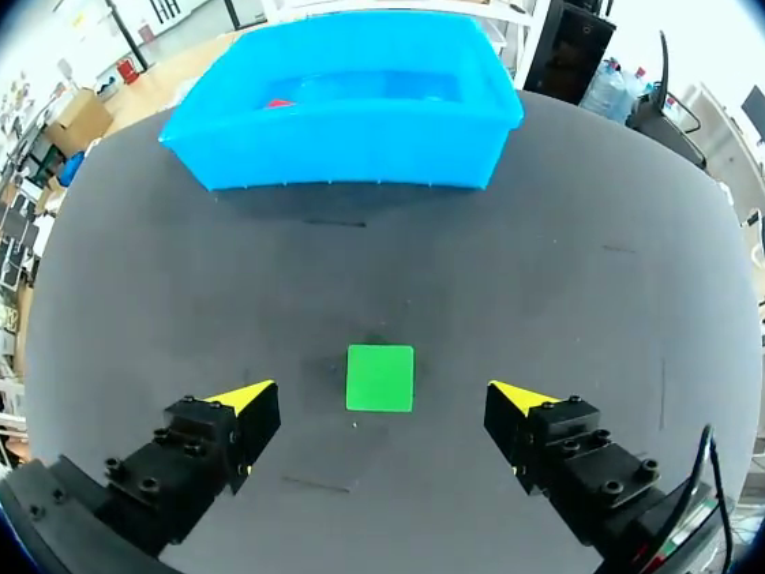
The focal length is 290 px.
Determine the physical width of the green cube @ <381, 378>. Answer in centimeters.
Edge to edge, the green cube @ <381, 378> spans 2.9 cm.
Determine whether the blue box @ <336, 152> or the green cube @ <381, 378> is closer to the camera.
Of the blue box @ <336, 152> and the green cube @ <381, 378>, the shallower in depth is the green cube.
